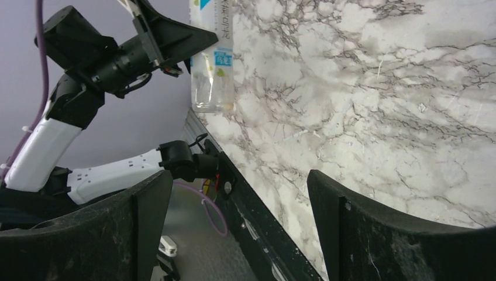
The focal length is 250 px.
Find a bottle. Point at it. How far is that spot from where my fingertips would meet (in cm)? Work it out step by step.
Where the fingertips would meet: pixel (238, 173), depth ≈ 14.9 cm
Bottle: pixel (210, 14), depth ≈ 34.9 cm
Ahead = object depth − fingertip depth = 34.9 − 14.9 = 20.0 cm
Right of the fingertips ≈ -4.7 cm
Down from the fingertips ≈ -19.5 cm
Straight-line distance = √(ahead² + right² + down²) = √(20.0² + (-4.7)² + (-19.5)²) = 28.3 cm
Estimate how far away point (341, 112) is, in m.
0.38
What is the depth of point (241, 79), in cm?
62.6
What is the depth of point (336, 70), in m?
0.40
